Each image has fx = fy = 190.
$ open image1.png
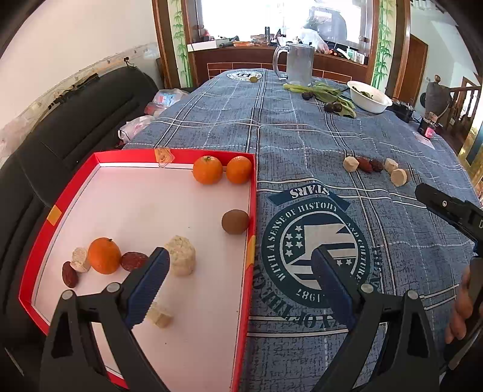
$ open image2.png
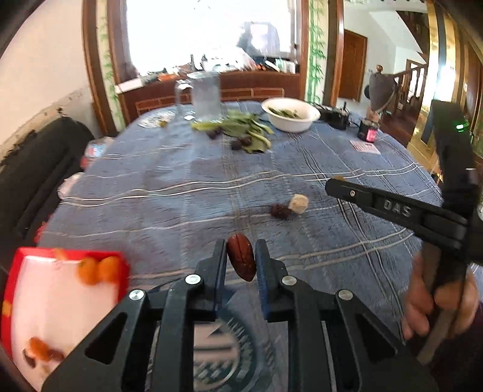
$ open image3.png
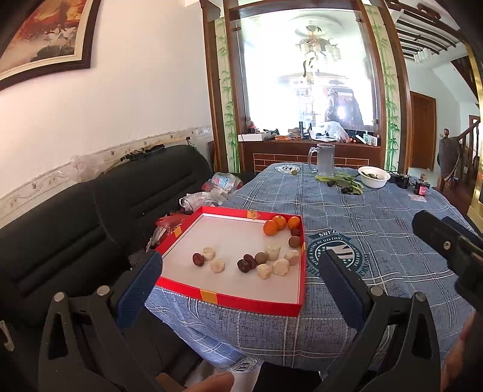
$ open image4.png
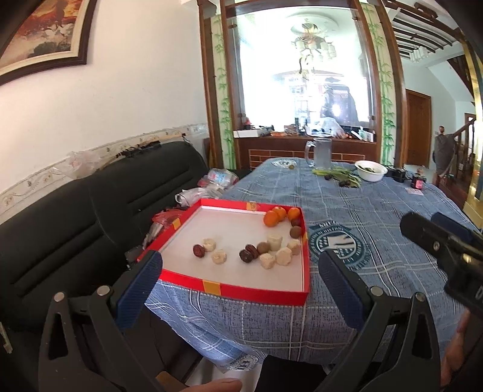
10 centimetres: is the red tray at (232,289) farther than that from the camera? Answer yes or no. yes
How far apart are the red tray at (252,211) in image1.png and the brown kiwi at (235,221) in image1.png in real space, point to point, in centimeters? 1.9
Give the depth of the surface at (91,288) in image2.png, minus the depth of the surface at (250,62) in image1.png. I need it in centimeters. -78.8
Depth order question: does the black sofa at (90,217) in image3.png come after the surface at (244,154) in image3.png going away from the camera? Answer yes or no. no
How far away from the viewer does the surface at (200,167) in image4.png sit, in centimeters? 146.7
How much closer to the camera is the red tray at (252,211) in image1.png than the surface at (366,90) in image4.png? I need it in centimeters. 91.4
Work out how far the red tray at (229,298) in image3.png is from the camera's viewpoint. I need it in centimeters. 21.9
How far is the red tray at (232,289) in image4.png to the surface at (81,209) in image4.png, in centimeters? 84.9
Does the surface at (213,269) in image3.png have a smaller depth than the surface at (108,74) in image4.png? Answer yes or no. yes
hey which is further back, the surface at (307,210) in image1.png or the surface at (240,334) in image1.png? surface at (307,210) in image1.png
